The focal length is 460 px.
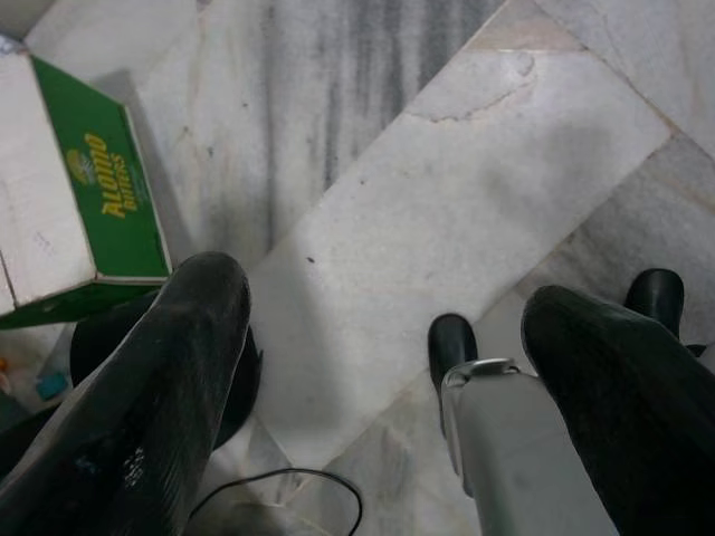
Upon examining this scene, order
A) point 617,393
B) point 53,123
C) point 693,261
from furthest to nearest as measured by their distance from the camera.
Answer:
point 693,261 > point 53,123 > point 617,393

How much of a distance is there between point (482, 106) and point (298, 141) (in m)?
0.265

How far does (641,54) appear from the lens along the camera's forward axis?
2.020 ft

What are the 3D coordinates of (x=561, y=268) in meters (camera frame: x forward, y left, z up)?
(0.636, -0.280, -0.003)

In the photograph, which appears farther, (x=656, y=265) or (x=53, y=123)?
(x=656, y=265)

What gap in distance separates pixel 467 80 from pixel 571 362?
2.064 feet

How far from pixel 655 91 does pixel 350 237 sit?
1.518 ft

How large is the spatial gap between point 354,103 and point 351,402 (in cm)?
43.4

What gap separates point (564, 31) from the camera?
0.622 meters

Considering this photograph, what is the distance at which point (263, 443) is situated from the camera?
68.0cm

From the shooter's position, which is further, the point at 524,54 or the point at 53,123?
the point at 524,54

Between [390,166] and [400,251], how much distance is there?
0.401ft

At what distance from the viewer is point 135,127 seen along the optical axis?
0.680m

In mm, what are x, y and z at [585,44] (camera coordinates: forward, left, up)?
(621, -308, 306)

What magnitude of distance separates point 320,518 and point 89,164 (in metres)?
0.581

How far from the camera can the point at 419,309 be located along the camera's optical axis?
0.652 metres

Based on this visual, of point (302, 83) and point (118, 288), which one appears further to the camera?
point (302, 83)

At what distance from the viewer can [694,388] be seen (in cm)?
6.1

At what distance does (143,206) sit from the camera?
0.639 metres

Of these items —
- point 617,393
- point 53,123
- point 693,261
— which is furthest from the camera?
point 693,261

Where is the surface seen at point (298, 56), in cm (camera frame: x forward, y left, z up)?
(65.8, 9.0, 30.5)

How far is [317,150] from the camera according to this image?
26.02 inches

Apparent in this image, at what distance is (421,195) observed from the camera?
64.7 centimetres
